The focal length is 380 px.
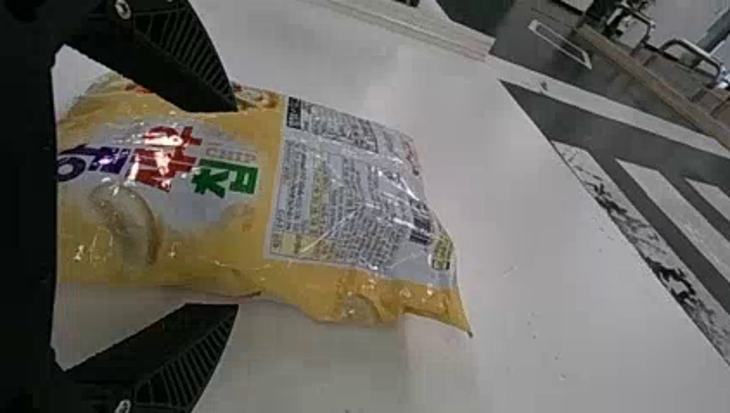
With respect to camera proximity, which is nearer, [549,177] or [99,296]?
[99,296]

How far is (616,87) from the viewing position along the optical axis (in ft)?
16.348

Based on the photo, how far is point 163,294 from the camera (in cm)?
20.5

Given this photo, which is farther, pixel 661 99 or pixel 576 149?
pixel 661 99

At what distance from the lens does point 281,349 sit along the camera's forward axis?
202 millimetres

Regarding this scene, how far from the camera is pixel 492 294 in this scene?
29.0cm

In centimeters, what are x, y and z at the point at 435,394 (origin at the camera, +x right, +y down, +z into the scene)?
(4.1, 11.0, 21.7)

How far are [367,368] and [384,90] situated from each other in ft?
1.135

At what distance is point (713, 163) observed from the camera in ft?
13.590

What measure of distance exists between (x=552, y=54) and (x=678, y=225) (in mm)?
3156

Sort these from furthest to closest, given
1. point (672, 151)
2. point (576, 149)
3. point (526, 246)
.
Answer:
1. point (672, 151)
2. point (576, 149)
3. point (526, 246)

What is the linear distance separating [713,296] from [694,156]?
2825 millimetres

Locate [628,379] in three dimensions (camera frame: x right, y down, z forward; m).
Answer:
(0.201, 0.132, 0.281)

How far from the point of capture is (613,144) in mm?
3195

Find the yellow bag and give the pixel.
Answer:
(249, 234)

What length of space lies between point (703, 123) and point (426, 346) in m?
7.034

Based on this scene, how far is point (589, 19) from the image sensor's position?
8885mm

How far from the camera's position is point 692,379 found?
30.7cm
